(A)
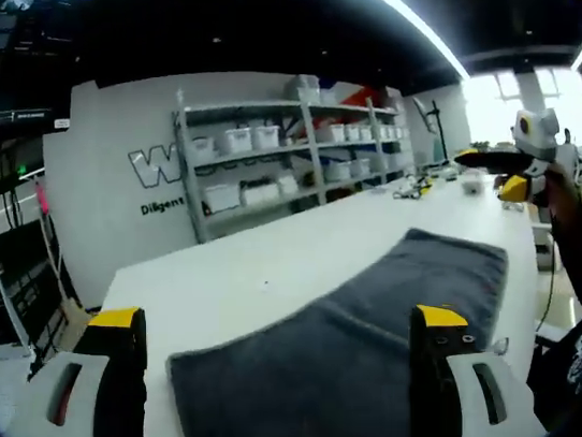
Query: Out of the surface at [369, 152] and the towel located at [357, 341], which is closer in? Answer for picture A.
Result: Weighing the surface at [369, 152] against the towel located at [357, 341] for camera distance, the nearer is the towel located at [357, 341].
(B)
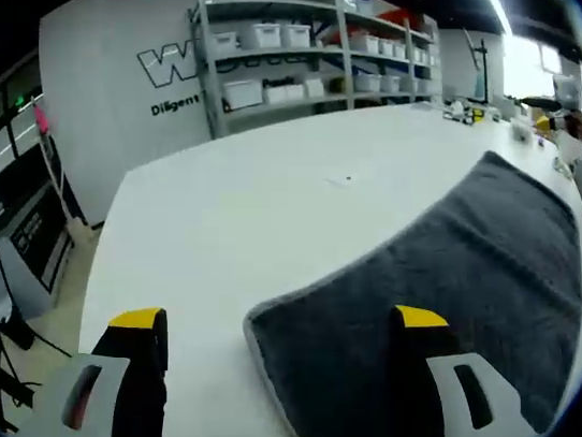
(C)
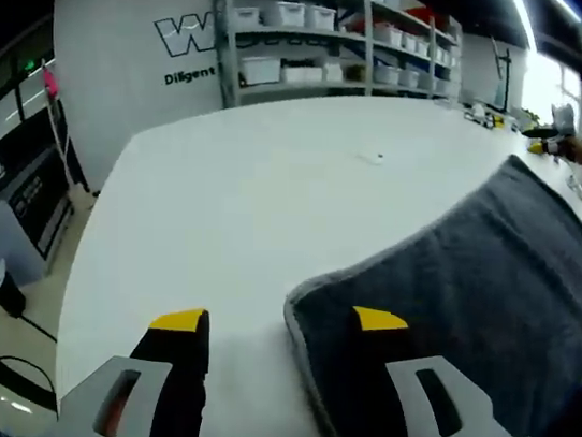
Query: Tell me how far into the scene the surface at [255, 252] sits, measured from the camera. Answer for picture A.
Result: The surface at [255, 252] appears at a camera distance of 0.8m.
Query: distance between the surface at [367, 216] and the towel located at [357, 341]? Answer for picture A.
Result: Straight-line distance, the surface at [367, 216] to the towel located at [357, 341]: 0.8m.
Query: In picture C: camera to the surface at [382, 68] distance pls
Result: The z-distance from the camera to the surface at [382, 68] is 2.3m.
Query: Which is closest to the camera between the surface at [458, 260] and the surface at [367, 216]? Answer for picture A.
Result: Of the surface at [458, 260] and the surface at [367, 216], the one in front from the camera's view is the surface at [458, 260].
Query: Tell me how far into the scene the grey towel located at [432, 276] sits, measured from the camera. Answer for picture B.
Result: The depth at the grey towel located at [432, 276] is 0.2m.
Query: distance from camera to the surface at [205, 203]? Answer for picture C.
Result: As far as I can tell, the surface at [205, 203] is 0.3m from the camera.
